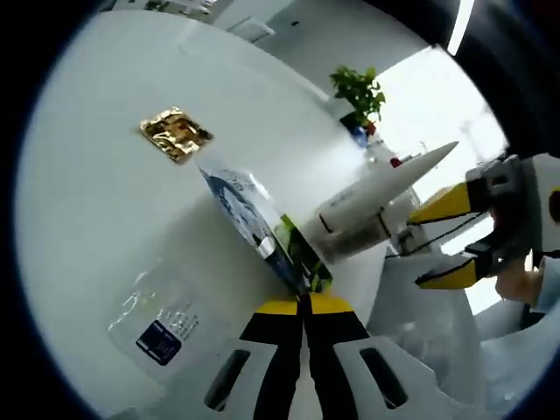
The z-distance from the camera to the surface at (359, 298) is 23 centimetres.
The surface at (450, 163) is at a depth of 163 centimetres.
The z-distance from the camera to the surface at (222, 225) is 14 centimetres.
